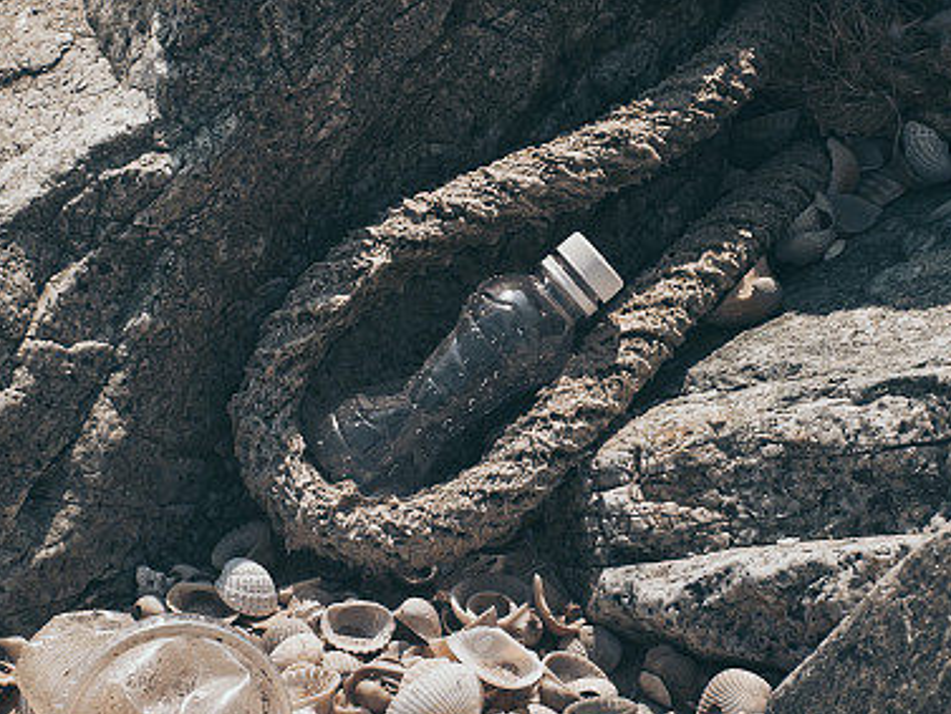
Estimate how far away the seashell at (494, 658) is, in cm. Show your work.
Edges: (456, 632), (532, 687)
Actual size: about 20.3 cm
Size in the image = sqrt((532 - 456)^2 + (687 - 632)^2) = 94 px
Focal length: about 1800 px
Distance = focal length * actual size / size in the image = 1800 * 20.3 / 94 = 388.7 cm
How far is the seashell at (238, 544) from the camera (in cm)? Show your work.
Edges: (212, 549), (276, 549)
Actual size: about 15.2 cm
Size in the image = 276 - 212 = 64 px
Distance = focal length * actual size / size in the image = 1800 * 15.2 / 64 = 427.5 cm
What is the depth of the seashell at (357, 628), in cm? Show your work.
Edges: (319, 626), (395, 626)
Actual size: about 17.2 cm
Size in the image = 395 - 319 = 76 px
Distance = focal length * actual size / size in the image = 1800 * 17.2 / 76 = 407.4 cm
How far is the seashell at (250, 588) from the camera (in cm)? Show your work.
Edges: (215, 588), (277, 588)
Actual size: about 14.0 cm
Size in the image = 277 - 215 = 62 px
Distance = focal length * actual size / size in the image = 1800 * 14.0 / 62 = 406.5 cm
